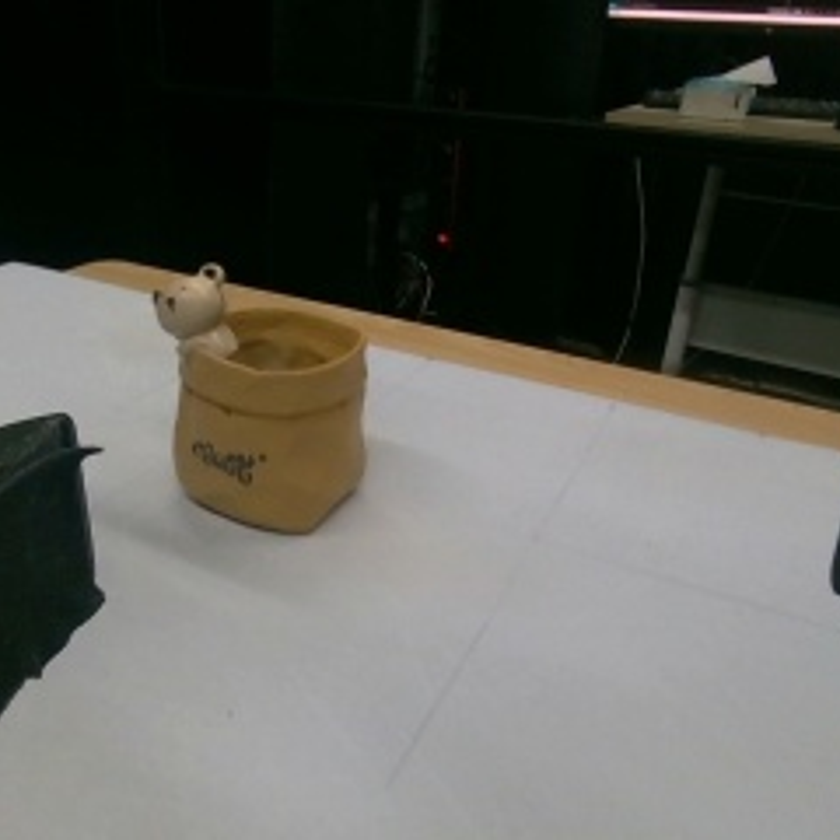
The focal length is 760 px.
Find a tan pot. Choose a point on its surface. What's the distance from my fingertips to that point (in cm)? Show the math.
Where the fingertips would meet: at (457, 477), depth ≈ 11.2 cm
Tan pot: at (271, 421), depth ≈ 29.9 cm
Forward = object depth - fingertip depth = 29.9 - 11.2 = 18.7 cm
Right of the fingertips ≈ -5.8 cm
Down from the fingertips ≈ -0.8 cm
Distance = √(forward² + right² + down²) = √(18.7² + (-5.8)² + (-0.8)²) = 19.6 cm
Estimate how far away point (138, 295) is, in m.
0.583
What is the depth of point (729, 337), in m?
1.656
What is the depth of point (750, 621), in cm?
28.5
